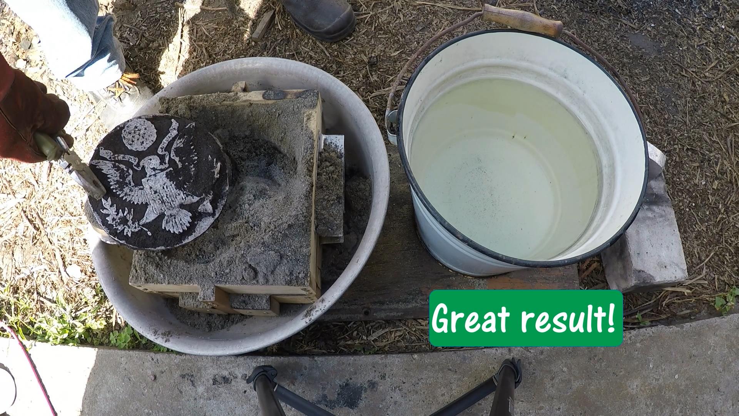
> Depth order question: does the round cast metal disc at (159, 182) come after the concrete block at (648, 246) going away from the camera?
nope
> From the camera's point of view, is the metal pliers at (69, 163) or the wooden plank at (417, 269) farther away?
the wooden plank
> How far is the point at (116, 5) from me, looking through this camera? Roughly is fine.
around 0.87 m
